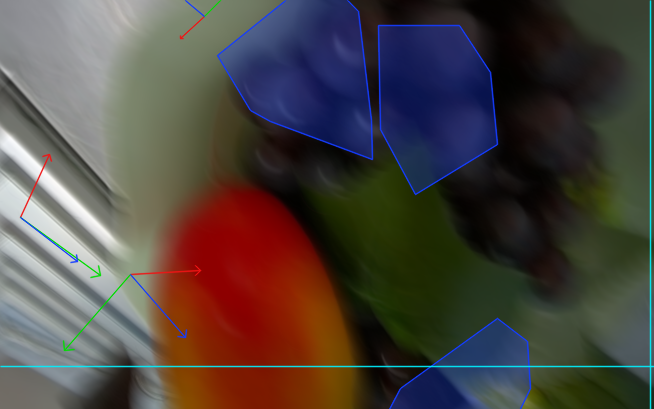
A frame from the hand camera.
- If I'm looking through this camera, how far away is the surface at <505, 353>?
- 10.2 cm
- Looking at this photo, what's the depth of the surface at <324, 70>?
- 7.0 cm
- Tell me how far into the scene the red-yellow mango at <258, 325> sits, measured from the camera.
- 7.5 cm
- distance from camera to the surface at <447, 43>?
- 7.0 cm
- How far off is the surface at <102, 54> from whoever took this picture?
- 12.1 cm
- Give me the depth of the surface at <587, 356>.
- 13.1 cm
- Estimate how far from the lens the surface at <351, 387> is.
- 8.7 cm
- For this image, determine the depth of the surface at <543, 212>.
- 11.2 cm
